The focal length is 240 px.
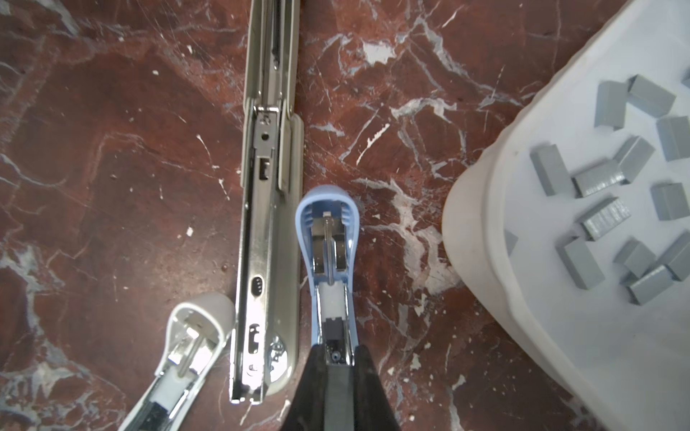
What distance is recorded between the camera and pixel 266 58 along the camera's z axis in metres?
0.131

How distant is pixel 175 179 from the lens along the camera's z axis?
0.496 ft

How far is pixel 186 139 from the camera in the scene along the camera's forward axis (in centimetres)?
15.3

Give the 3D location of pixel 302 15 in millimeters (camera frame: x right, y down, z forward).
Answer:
(-22, -122, 158)

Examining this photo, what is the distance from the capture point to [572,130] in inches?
5.98

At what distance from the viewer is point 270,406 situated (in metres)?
0.144

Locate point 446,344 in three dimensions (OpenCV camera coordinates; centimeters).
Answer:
(6.7, 7.2, 14.7)

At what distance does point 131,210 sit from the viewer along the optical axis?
0.150 m

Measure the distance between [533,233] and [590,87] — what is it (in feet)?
0.313

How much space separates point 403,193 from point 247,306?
10.7 cm

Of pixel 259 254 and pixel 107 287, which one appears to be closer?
pixel 259 254

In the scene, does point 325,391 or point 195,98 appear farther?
point 195,98

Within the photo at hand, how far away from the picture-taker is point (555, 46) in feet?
0.521

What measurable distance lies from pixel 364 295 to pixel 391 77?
0.131m

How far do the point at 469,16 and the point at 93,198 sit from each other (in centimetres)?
26.3

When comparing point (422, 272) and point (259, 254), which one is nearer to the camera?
point (259, 254)

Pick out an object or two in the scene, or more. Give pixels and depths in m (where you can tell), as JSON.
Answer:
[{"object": "long chrome stapler", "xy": [268, 187], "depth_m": 0.125}, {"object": "rounded white tub", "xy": [523, 336]}, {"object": "staples", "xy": [605, 218], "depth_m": 0.144}, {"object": "blue plastic stapler", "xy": [328, 223]}]

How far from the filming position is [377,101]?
0.155 meters
